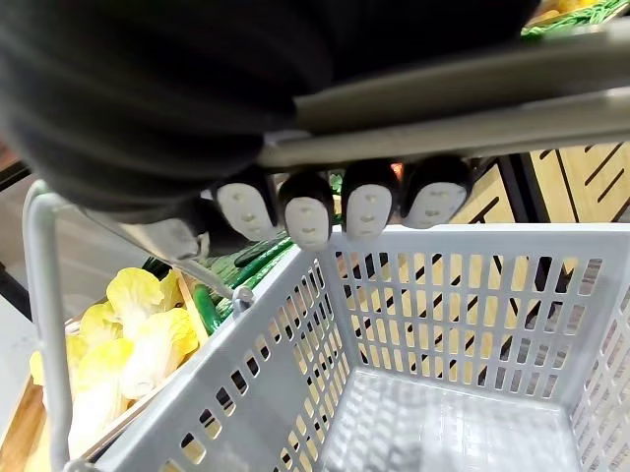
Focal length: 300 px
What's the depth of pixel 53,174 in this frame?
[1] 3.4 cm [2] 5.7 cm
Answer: [2] 5.7 cm
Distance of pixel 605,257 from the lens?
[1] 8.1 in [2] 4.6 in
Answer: [1] 8.1 in
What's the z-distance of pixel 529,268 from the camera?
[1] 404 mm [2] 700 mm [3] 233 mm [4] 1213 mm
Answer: [3] 233 mm
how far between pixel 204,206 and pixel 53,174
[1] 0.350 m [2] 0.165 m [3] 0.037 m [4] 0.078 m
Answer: [3] 0.037 m
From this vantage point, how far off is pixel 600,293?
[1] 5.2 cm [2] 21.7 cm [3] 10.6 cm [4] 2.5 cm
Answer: [2] 21.7 cm
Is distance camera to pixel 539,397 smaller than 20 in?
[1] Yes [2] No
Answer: [1] Yes
